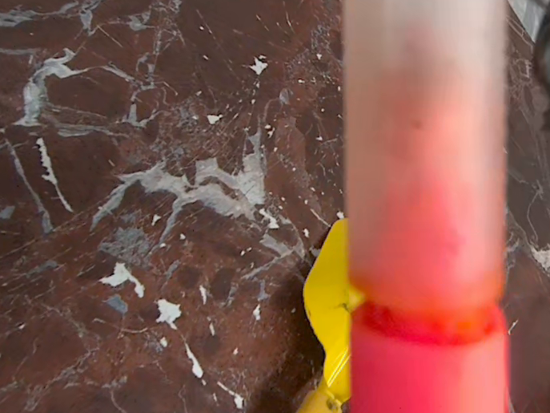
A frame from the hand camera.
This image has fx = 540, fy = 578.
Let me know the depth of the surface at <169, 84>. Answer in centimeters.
29.9 cm.
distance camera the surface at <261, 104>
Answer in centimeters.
32.5 cm.
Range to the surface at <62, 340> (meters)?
0.239 m.
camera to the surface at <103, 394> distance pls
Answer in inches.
9.4 in.
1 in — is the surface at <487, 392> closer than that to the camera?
No.
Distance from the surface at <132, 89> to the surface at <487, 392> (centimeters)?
26.4 cm.
